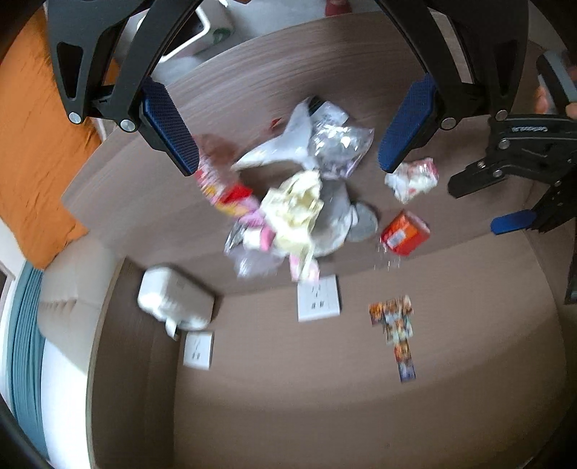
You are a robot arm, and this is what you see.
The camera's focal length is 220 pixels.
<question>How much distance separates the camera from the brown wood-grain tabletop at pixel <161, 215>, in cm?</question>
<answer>Roughly 31.0 cm.</answer>
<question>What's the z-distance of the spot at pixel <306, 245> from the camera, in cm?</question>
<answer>Approximately 21.7 cm.</answer>
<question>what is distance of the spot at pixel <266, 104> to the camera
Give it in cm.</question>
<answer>Maybe 19.6 cm.</answer>
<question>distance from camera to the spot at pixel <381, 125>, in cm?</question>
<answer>Close to 21.2 cm.</answer>
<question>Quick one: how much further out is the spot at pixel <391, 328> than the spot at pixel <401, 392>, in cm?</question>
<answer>It's 8.2 cm deeper.</answer>
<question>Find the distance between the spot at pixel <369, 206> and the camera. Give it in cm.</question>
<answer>Its depth is about 30.7 cm.</answer>
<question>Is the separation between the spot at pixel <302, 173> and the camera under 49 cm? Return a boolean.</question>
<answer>True</answer>
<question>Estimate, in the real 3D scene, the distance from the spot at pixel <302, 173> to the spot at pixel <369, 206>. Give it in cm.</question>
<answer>Looks like 14.0 cm.</answer>
